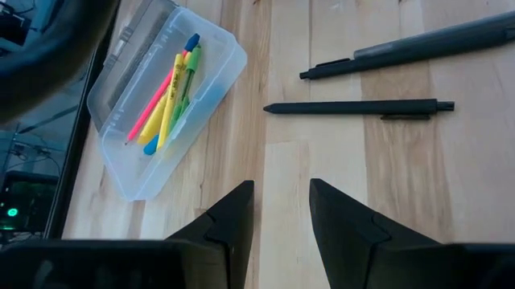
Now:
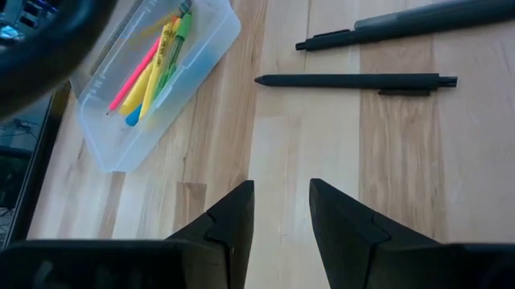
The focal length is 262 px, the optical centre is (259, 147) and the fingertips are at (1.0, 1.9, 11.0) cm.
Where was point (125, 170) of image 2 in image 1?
[146, 197]
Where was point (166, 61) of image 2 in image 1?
[178, 93]
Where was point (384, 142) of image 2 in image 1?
[389, 165]
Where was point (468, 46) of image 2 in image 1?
[464, 71]
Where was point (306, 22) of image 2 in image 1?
[308, 52]
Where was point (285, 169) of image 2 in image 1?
[297, 193]
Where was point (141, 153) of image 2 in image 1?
[159, 181]
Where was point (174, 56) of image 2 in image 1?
[186, 88]
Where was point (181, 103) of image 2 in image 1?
[195, 134]
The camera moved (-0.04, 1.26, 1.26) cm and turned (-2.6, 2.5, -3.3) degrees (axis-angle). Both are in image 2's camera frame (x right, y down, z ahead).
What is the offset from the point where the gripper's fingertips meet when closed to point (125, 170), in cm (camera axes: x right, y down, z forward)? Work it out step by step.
In image 1: (146, 197)
Lens distortion: small
Without the rotation = (146, 197) rotated by (2.6, -2.5, 3.3) degrees = (131, 179)
Disparity in y = 179 - 170 = 9 px, too small to triangulate
Depth: about 28.1 cm
Right of the camera = (x - centre x) * depth / focal length = (125 - 259) * 28.1 / 262 = -14.4 cm
Down from the camera = (y - centre y) * depth / focal length = (170 - 147) * 28.1 / 262 = 2.5 cm
Offset = (right, down, depth) - fingertips = (-14.4, 2.5, 28.1) - (1.0, 1.9, 11.0) = (-15.4, 0.6, 17.1) cm
Between the fingers? no
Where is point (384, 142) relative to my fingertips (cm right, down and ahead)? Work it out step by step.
In image 1: (389, 165)
Lens distortion: small
Without the rotation = (389, 165) rotated by (2.6, -2.5, 3.3) degrees = (374, 160)
Disparity in y = 160 - 142 = 18 px
Pixels from centre = 160 - 147 = 13 px
Depth = (focal length * move down - pixels from centre * move ahead) / disparity = (262 * 1.26 - 13 * 1.26) / 18 = (330.12 - 16.38) / 18 = 313.74 / 18 = 17.4 cm
Right of the camera = (x - centre x) * depth / focal length = (384 - 259) * 17.4 / 262 = 8.3 cm
Down from the camera = (y - centre y) * depth / focal length = (142 - 147) * 17.4 / 262 = -0.3 cm
Offset = (right, down, depth) - fingertips = (8.3, -0.3, 17.4) - (1.0, 1.9, 11.0) = (7.3, -2.2, 6.4) cm
Between the fingers? no
